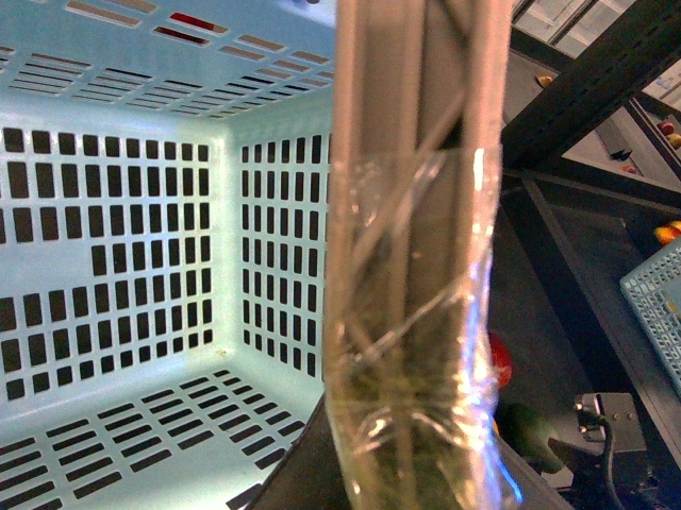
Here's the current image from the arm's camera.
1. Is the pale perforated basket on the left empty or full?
It looks empty.
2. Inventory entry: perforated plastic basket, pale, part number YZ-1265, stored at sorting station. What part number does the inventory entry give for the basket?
YZ-1265
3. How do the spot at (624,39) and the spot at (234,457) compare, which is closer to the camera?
spot at (234,457)
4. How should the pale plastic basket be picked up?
Grip it firmly by its rim or a side wall, keeping clear of the cable and device nearby.
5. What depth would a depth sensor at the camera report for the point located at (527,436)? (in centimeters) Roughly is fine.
58
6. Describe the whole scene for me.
The view looks into a pale, perforated plastic crate or basket, with a blurry brown bar wrapped in clear film or tape right in front of the camera. To the right is a dark surface with a few red and orange items on it, and part of another perforated container at the edge. A small dark device with a cable sits at the lower right.
